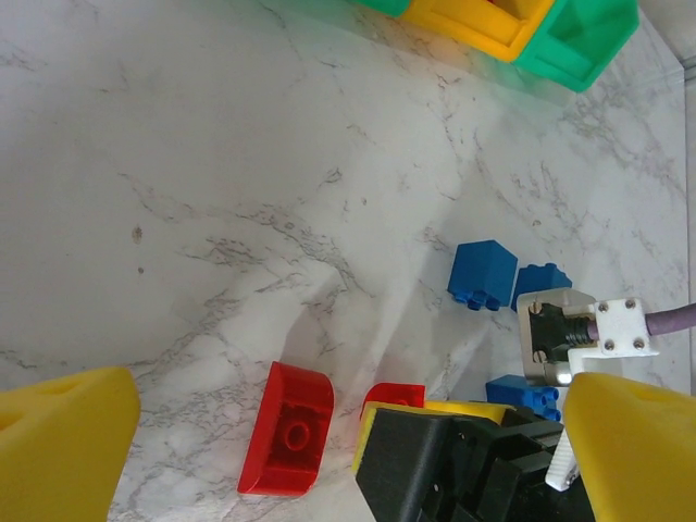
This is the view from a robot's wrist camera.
If a cloth is pulled across the picture starting from the right edge, which gets covered first: the red lego at (290,430) or the blue brick at (484,266)?
A) the red lego
B) the blue brick
B
After turning this image a quarter turn clockwise, is the blue brick at (484,266) above or below the red lego at (290,430)?
A) below
B) above
A
